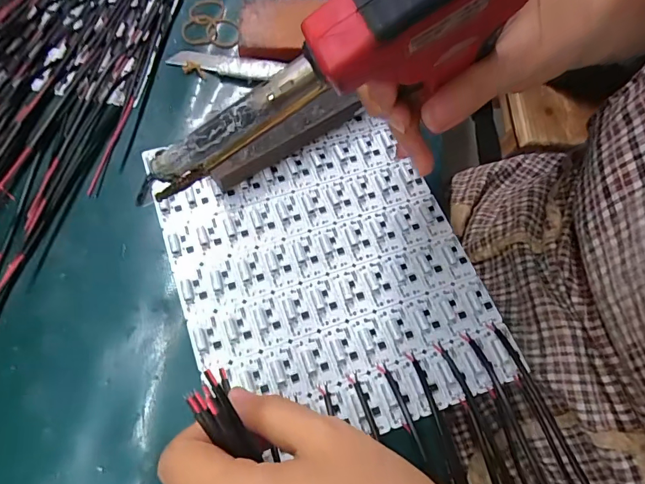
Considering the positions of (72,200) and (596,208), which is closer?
(596,208)

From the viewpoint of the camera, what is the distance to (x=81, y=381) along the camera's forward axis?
249 mm

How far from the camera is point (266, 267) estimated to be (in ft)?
0.958

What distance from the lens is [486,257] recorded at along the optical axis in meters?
0.372

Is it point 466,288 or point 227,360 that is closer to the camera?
point 227,360

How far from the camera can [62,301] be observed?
0.875 ft

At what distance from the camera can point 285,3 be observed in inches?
15.21

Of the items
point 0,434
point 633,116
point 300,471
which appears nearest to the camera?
point 300,471

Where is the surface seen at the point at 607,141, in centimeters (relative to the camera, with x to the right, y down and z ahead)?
(17.1, -6.1, 27.1)

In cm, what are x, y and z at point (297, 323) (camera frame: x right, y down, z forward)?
(-1.7, 5.4, 27.7)

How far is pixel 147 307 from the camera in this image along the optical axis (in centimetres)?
27.2

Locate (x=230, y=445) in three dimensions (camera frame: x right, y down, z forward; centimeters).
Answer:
(-3.6, 8.0, 16.3)

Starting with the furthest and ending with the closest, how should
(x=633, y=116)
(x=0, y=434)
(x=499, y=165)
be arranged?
(x=499, y=165) > (x=633, y=116) > (x=0, y=434)

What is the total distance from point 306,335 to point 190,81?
0.240 m

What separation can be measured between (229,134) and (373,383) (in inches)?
6.85

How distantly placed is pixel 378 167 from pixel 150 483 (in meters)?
0.262

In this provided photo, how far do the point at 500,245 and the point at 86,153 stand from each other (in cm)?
33.7

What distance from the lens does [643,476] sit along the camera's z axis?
265 millimetres

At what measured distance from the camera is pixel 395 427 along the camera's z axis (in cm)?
25.8

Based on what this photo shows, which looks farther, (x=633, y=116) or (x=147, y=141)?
(x=147, y=141)

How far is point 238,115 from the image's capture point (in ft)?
0.591

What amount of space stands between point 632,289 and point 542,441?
0.464 ft

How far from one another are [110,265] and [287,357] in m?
0.137
